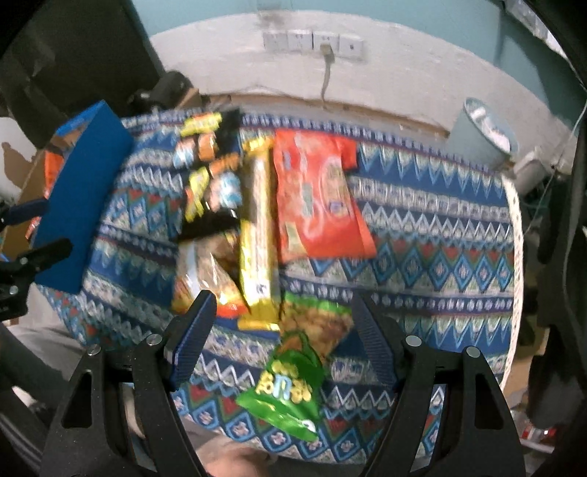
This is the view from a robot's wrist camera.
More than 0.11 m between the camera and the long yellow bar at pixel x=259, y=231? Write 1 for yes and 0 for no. 1
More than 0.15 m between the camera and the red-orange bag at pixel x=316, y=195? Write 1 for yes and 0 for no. 1
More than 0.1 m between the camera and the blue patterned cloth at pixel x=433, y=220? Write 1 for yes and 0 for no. 1
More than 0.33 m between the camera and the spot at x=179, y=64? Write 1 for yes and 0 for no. 1
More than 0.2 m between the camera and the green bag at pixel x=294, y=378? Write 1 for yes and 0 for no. 0
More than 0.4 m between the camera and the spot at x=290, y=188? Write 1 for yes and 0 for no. 0
